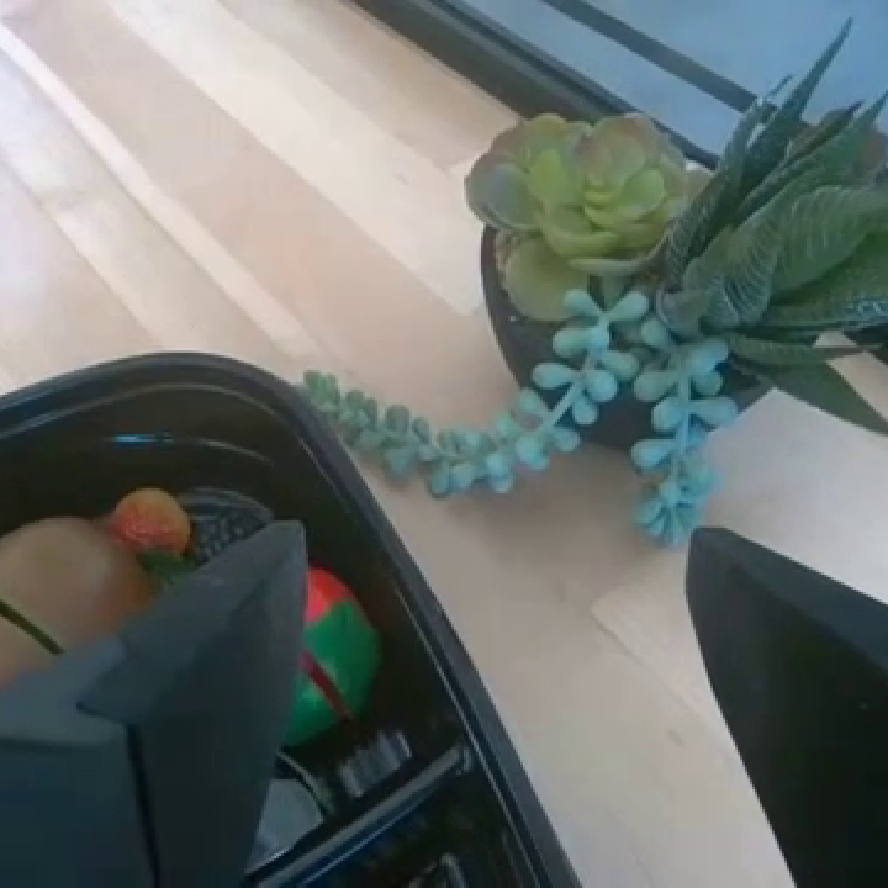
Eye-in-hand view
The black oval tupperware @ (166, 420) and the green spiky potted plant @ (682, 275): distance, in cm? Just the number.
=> 14.9
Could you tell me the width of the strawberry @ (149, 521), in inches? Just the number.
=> 0.9
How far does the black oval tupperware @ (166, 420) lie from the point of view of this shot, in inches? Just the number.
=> 9.3
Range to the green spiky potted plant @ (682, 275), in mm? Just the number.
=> 202
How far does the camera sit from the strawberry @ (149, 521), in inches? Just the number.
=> 9.0
